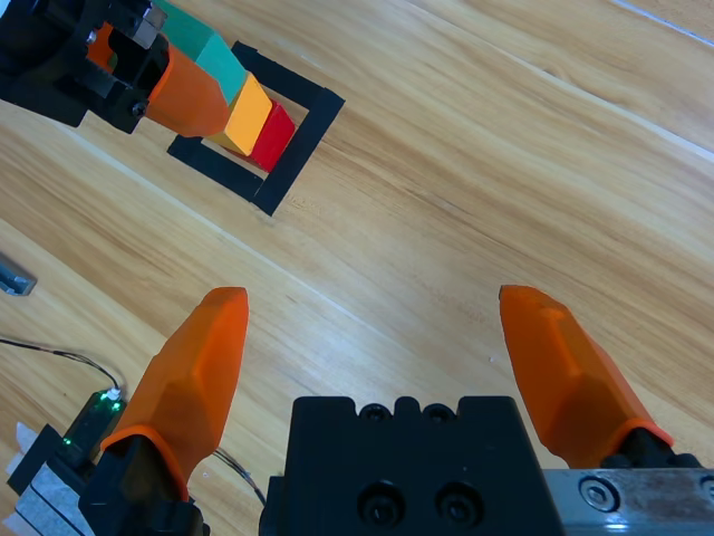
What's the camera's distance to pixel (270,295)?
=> 32 centimeters
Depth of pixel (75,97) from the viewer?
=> 16 centimeters
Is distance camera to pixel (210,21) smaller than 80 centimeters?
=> yep
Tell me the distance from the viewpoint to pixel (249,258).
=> 33 centimeters
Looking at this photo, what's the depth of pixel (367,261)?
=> 31 centimeters
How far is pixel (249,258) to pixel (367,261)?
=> 9 centimeters
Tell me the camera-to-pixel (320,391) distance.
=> 31 centimeters
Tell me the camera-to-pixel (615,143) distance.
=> 30 centimeters
